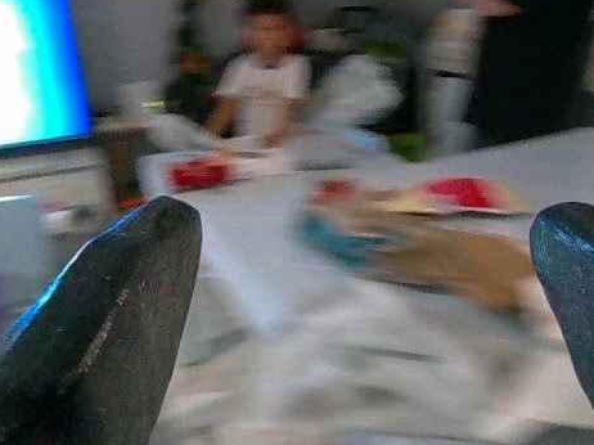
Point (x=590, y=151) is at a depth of 82.2 centimetres.
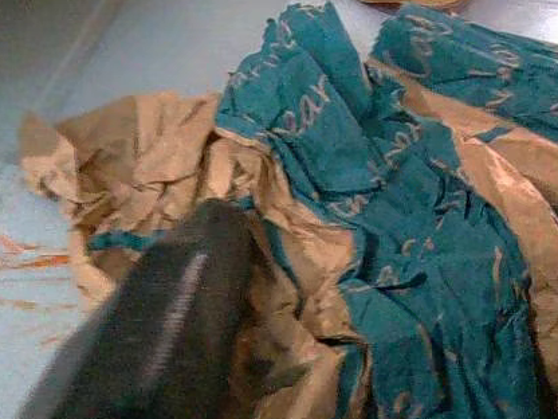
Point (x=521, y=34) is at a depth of 16.0 centimetres.
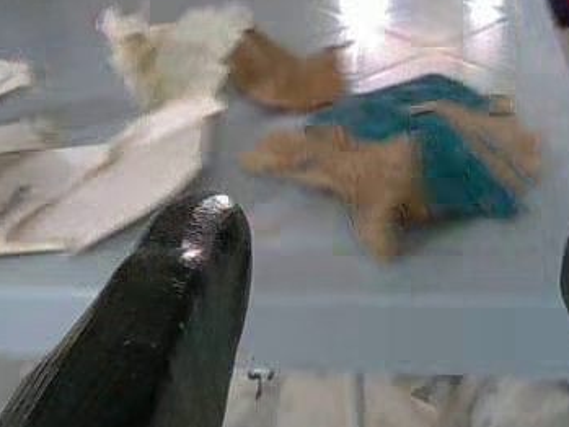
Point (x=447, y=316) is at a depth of 24.2 centimetres.
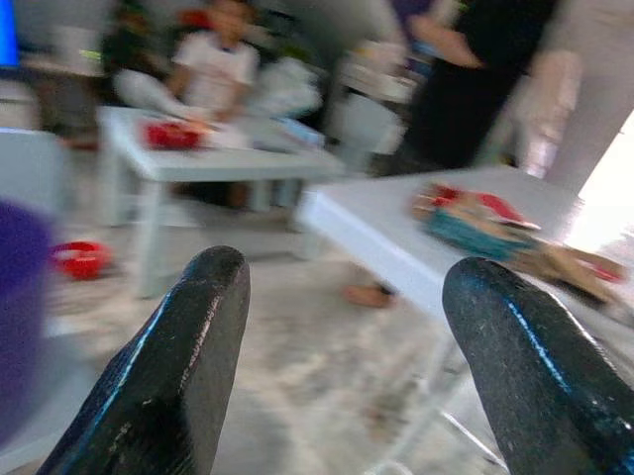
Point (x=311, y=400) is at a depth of 110.0 centimetres.
